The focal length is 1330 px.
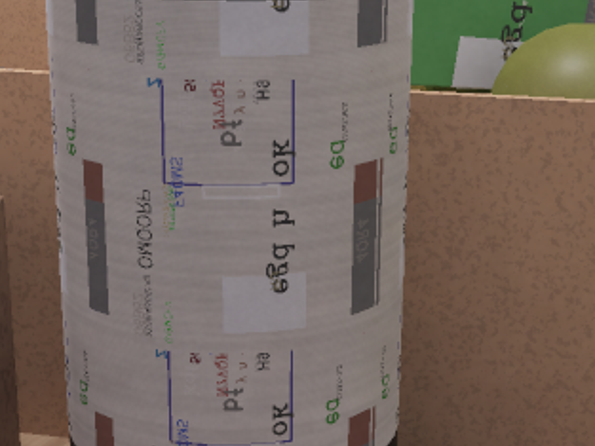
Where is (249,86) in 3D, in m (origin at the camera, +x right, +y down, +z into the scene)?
(-0.010, -0.029, 0.289)

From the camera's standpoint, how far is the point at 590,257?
0.38 metres

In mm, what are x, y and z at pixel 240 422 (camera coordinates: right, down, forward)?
(-13, 47, 311)

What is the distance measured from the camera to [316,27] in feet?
0.95

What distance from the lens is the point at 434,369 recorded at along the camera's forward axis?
401mm

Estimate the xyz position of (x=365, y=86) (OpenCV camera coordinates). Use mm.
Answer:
(15, -31, 302)

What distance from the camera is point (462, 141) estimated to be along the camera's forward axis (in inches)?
14.99

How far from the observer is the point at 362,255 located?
31.3cm

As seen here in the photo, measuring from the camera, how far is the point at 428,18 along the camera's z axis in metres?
0.53

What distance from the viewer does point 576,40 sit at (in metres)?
0.51

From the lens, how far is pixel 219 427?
0.31m

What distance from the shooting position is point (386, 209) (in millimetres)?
319
